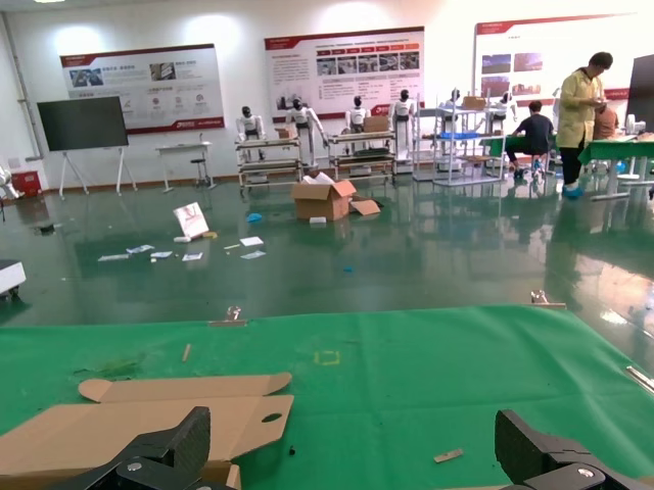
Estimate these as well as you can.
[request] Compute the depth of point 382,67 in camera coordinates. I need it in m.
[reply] 6.74 metres.
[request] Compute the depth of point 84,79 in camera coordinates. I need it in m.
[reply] 6.24 metres.
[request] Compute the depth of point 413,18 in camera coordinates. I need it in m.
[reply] 6.53 metres.
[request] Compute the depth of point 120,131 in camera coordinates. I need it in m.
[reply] 6.30 metres.
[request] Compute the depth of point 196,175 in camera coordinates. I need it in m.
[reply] 7.00 metres.
